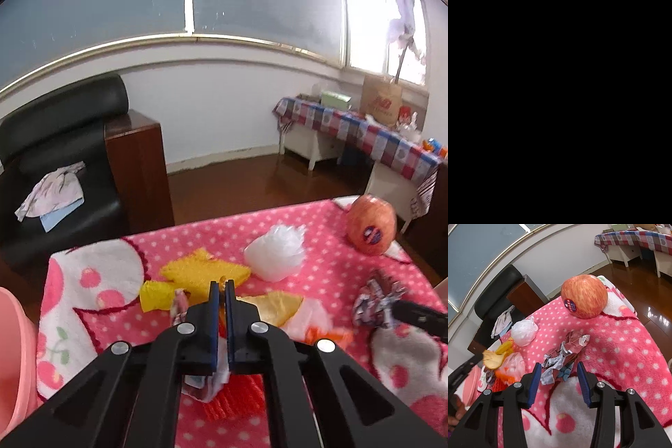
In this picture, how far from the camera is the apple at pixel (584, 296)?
14.7 cm
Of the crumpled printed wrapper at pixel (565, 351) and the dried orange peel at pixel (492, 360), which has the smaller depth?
The crumpled printed wrapper
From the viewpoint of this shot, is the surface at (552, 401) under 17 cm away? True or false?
True
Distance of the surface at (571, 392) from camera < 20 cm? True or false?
True
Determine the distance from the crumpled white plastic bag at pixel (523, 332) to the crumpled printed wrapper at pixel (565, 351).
12.4 cm
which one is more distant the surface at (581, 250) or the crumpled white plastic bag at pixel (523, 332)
The surface at (581, 250)
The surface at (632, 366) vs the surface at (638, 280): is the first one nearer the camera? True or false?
True
